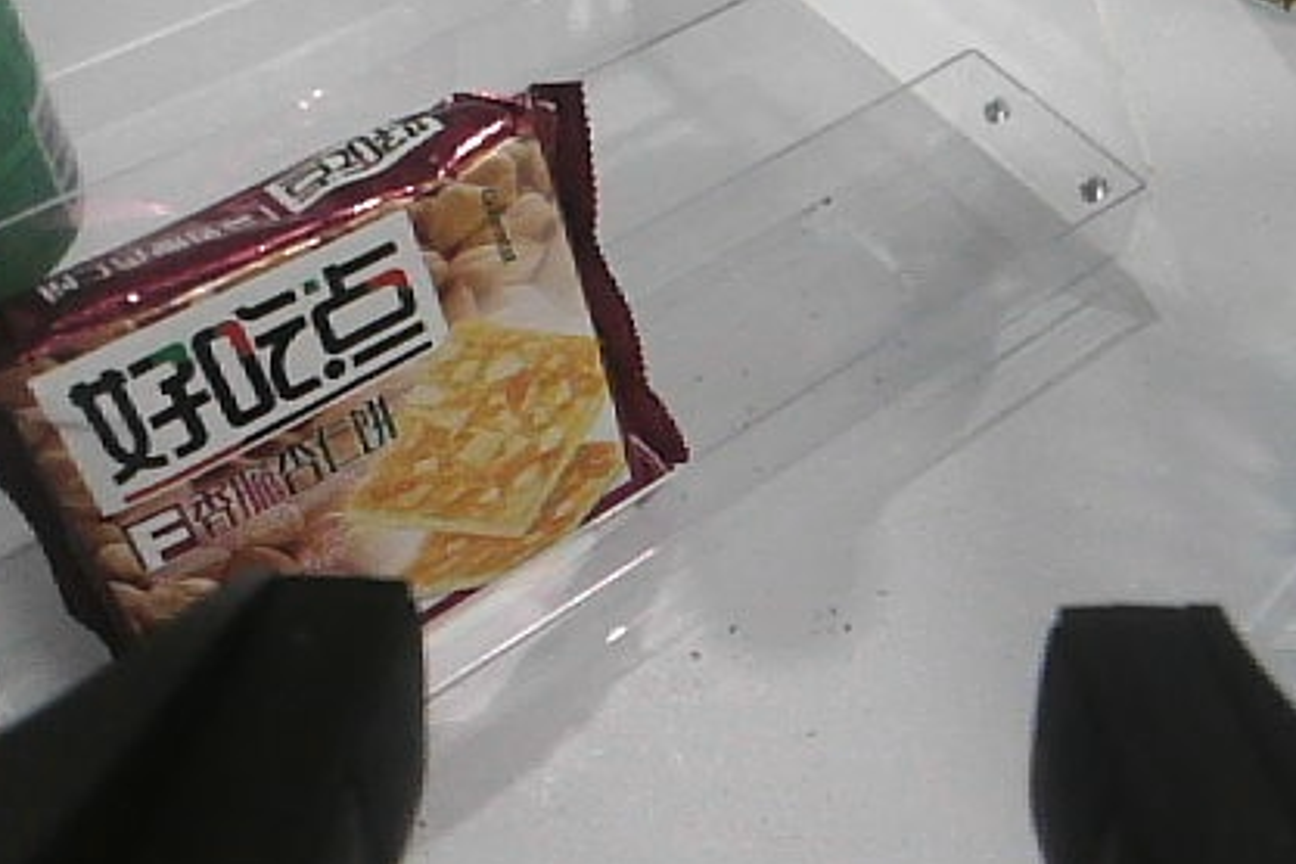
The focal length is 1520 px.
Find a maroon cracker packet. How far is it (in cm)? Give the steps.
Position in the image: (368, 365)
Opposite edges: (42, 537), (609, 277)
Apparent span = sqrt((609 - 42)**2 + (537 - 277)**2) = 624 px
True span ~ 13.4 cm
Distance = focal length * true span / apparent span = 1520 * 13.4 / 624 = 32.6 cm
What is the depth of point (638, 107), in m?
0.53
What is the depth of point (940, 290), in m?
0.48
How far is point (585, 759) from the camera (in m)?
0.38
